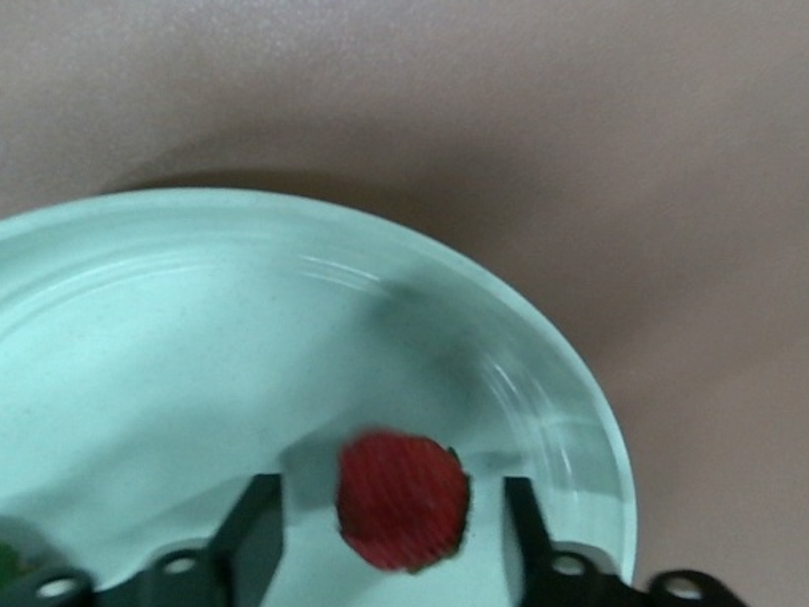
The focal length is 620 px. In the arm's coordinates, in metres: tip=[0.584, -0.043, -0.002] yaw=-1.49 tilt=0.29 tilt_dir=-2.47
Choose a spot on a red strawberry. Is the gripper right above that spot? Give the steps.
Red strawberry: pixel (402, 500)
Where the gripper would land: (391, 506)
Gap right in the image ≈ 0.001 m
Gap up in the image ≈ 0.021 m
Image right, in the arm's axes = (cos(yaw), sin(yaw)) = (cos(-1.49), sin(-1.49)) = (0.081, -0.997)
Image up, in the arm's axes = (-sin(yaw), cos(yaw)) = (0.997, 0.081)
Move = gap right × image right + gap up × image up = 0.001 × (0.081, -0.997) + 0.021 × (0.997, 0.081) = (0.021, 0.001) m
Goal = tip + move = (0.584, -0.043) + (0.021, 0.001) = (0.605, -0.042) m
Distance to move = √(0.021² + 0.001²) = 0.021 m
Lined up (within 0.02 m)? 0.021 ≥ 0.02, so no
